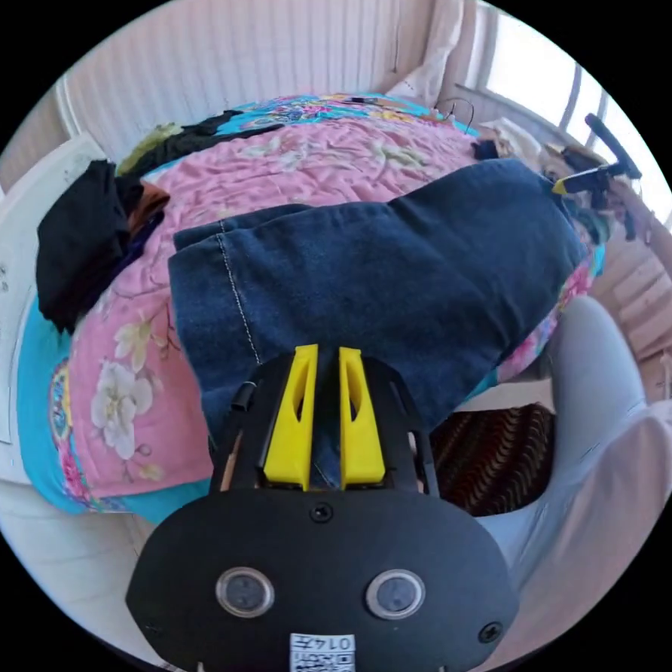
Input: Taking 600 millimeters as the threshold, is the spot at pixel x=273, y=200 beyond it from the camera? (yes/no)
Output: No.
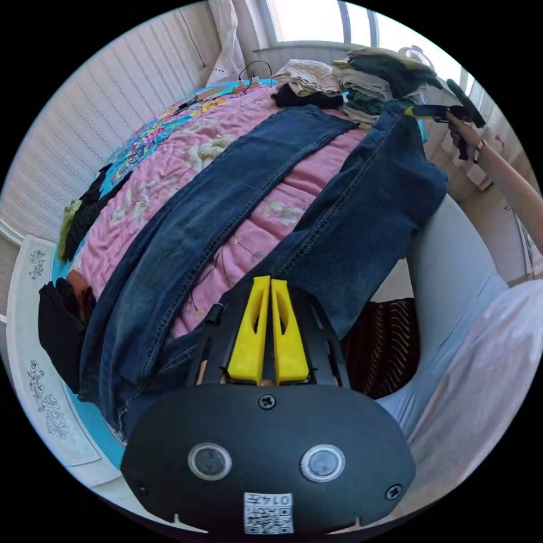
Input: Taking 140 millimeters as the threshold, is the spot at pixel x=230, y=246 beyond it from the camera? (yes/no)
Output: Yes.
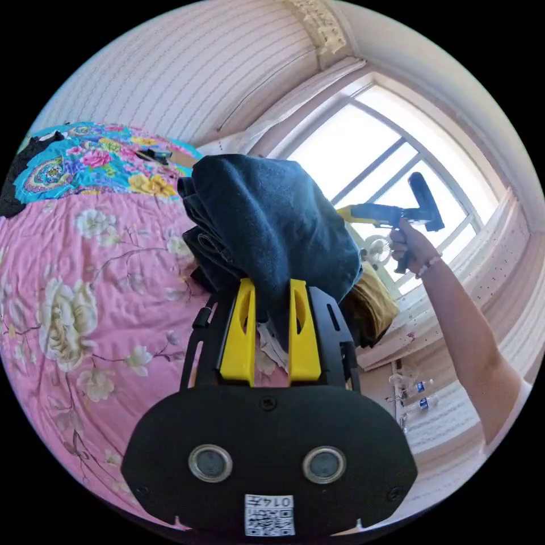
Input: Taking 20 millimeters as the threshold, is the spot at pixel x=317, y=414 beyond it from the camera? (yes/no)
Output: Yes.
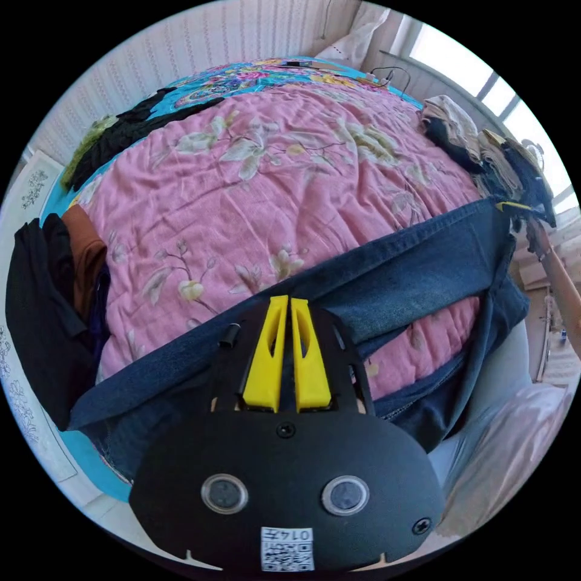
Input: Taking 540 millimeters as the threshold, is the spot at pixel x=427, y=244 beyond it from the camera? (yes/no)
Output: No.
